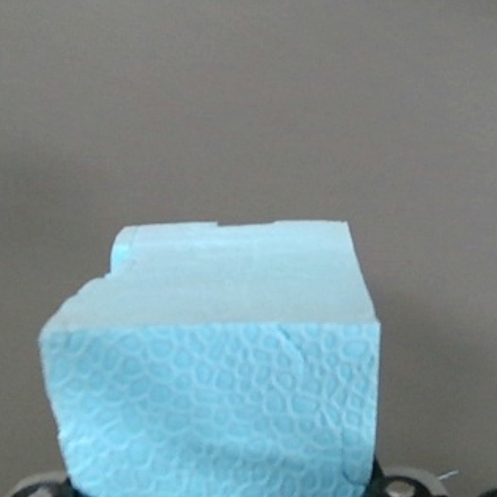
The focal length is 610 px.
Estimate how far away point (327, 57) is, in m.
0.380
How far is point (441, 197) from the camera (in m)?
0.400
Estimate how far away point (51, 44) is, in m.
0.377
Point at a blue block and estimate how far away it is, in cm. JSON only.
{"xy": [211, 368], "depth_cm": 10.8}
